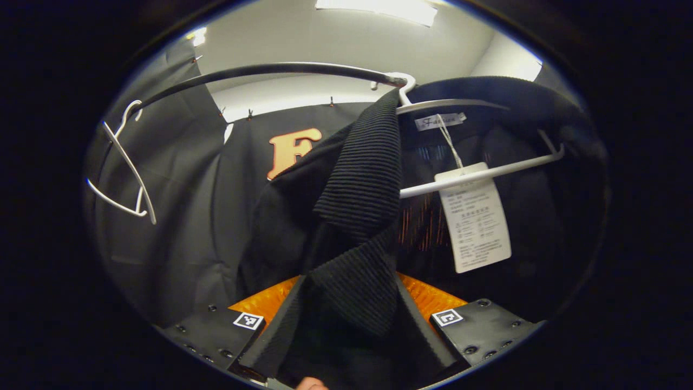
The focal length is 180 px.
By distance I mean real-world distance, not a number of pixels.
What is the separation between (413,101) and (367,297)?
0.709 feet

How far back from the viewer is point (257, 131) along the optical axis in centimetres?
89.0

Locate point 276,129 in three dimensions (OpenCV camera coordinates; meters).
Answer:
(-0.411, -0.463, 0.892)

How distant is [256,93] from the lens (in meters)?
1.288

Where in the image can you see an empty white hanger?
[122,173]

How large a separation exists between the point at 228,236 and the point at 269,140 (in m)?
0.619

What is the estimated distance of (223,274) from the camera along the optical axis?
1.859 feet

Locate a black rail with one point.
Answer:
(270,69)

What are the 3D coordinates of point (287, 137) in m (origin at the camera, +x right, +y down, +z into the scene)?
(-0.325, -0.379, 0.858)

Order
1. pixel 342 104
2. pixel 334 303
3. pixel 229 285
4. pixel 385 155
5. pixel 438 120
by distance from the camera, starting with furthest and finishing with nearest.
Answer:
1. pixel 342 104
2. pixel 229 285
3. pixel 438 120
4. pixel 385 155
5. pixel 334 303

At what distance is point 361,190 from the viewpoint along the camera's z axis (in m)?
0.103

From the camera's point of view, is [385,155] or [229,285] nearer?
[385,155]

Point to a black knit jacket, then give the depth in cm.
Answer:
(358, 179), 10.6 cm

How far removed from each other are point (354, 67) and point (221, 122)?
3.741 feet

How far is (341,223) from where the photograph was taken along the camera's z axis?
0.333 feet

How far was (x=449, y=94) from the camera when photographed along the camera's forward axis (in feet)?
0.409

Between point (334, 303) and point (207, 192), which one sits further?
point (207, 192)

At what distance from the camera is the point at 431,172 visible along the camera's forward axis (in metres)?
0.133

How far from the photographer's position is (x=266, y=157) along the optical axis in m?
0.808

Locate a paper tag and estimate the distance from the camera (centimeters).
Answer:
(476, 227), 10.3 centimeters

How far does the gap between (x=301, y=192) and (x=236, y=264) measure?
2.416ft
